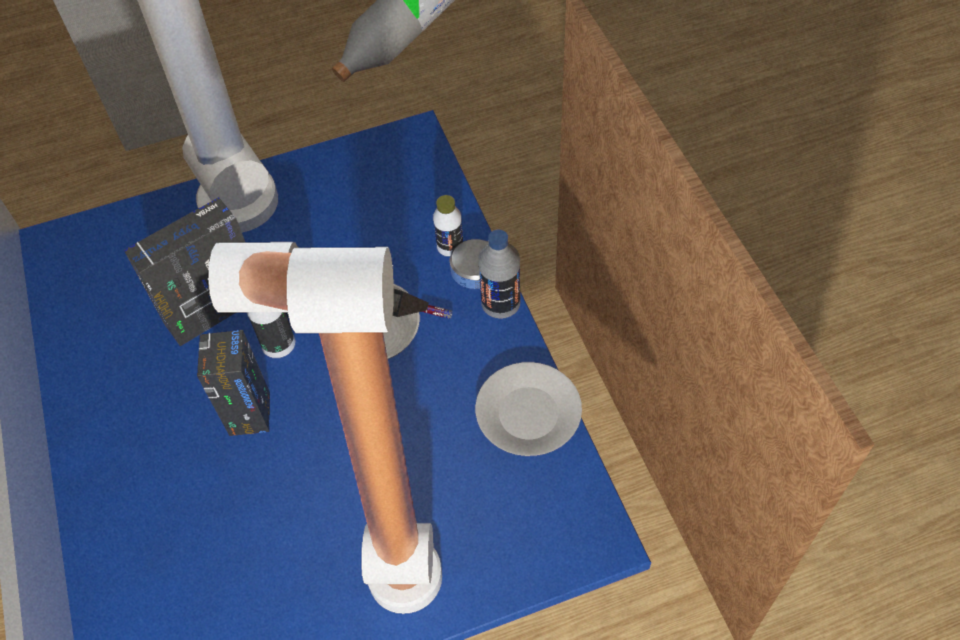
Which one is closer up, the plate at [528, 409] or pixel [429, 580]? Format: JSON -> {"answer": "pixel [429, 580]"}
I need the depth offset of pixel [790, 227] relative to the bottle at [499, 276], please. (in m) Format: JSON -> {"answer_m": 1.11}
I need to know if pixel [868, 106] is closer than 7 metres to the camera. Format: JSON -> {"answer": true}
What's the camera-distance offset of the box at [185, 268] beyond pixel [373, 265] (m)? Format: JSON -> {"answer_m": 0.63}
What's farther from the viewpoint: pixel [63, 552] or pixel [459, 59]? Format: JSON -> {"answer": "pixel [459, 59]"}
